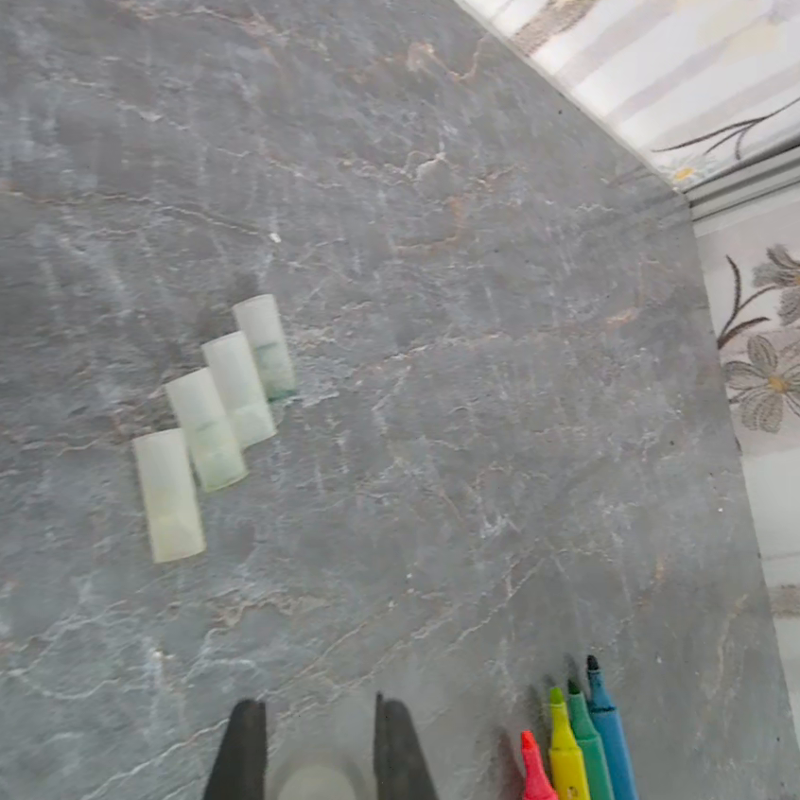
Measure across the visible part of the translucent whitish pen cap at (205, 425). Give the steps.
Actual size ≈ 3.5 cm
Edges: (186, 374), (227, 485)
Size in the image = √((227 - 186)² + (485 - 374)²) = 118 px
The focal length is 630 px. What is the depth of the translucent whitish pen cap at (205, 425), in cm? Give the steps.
Distance from the camera = focal length · actual size / size in the image = 630 · 3.5 / 118 = 18.7 cm
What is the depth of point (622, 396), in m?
0.459
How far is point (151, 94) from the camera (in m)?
0.227
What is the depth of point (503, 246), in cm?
38.3
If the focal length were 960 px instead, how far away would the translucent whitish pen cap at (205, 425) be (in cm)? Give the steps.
Distance from the camera = focal length · actual size / size in the image = 960 · 3.5 / 118 = 28.5 cm
